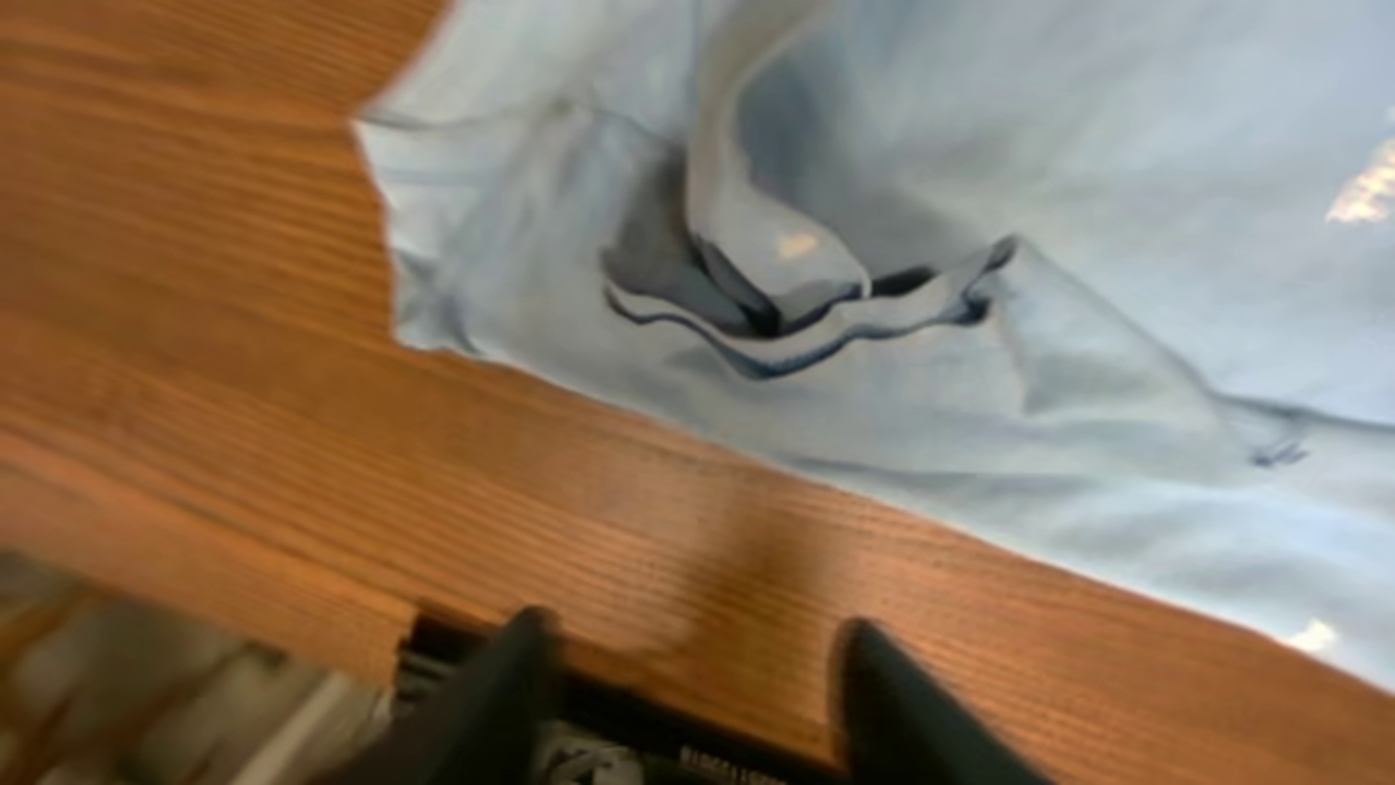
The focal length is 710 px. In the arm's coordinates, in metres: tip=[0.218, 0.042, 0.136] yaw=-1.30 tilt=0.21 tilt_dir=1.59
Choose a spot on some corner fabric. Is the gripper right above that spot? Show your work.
Corner fabric: pixel (955, 243)
Going straight down, the gripper lands at: (784, 342)
Gap right in the image ≈ 0.047 m
Gap up in the image ≈ 0.030 m
Image right, in the arm's axes = (cos(yaw), sin(yaw)) = (cos(-1.30), sin(-1.30)) = (0.267, -0.964)
Image up, in the arm's axes = (-sin(yaw), cos(yaw)) = (0.964, 0.267)
Move = gap right * image right + gap up * image up = 0.047 * (0.267, -0.964) + 0.030 * (0.964, 0.267) = (0.041, -0.037) m
New position = tip + move = (0.218, 0.042) + (0.041, -0.037) = (0.259, 0.005) m
Distance to move = sqrt(0.041^2 + (-0.037)^2) = 0.055 m
Lined up (within 0.02 m)? 0.055 >= 0.02, so no
